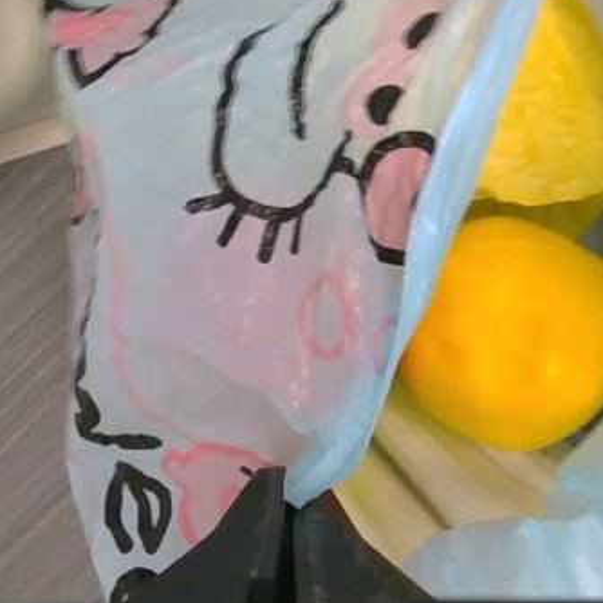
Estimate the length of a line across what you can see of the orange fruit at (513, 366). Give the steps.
True size ≈ 6.7 cm
Edges: (481, 441), (568, 240)
Apparent size = √((568 − 481)² + (441 − 240)²) = 219 px
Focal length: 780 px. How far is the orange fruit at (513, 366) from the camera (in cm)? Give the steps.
Distance from the camera = focal length × true size ÷ apparent size = 780 × 6.7 ÷ 219 = 23.9 cm
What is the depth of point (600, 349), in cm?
23.4
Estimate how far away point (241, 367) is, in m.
0.14
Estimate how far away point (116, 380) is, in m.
0.15
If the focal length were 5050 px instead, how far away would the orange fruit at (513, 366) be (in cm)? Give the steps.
Distance from the camera = focal length × true size ÷ apparent size = 5050 × 6.7 ÷ 219 = 154.5 cm
